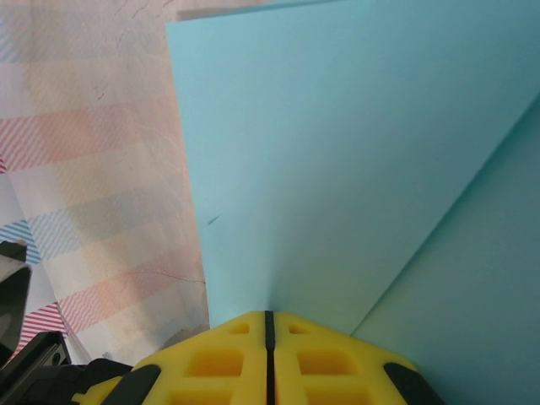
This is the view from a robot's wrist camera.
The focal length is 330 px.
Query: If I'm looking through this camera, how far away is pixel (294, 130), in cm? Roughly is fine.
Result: 7
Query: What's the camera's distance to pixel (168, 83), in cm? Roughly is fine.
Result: 10
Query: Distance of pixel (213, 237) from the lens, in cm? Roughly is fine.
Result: 10
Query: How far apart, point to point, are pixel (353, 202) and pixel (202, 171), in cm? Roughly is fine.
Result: 5
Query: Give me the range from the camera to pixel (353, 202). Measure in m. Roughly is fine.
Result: 0.06
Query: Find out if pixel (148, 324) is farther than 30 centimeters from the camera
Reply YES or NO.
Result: NO
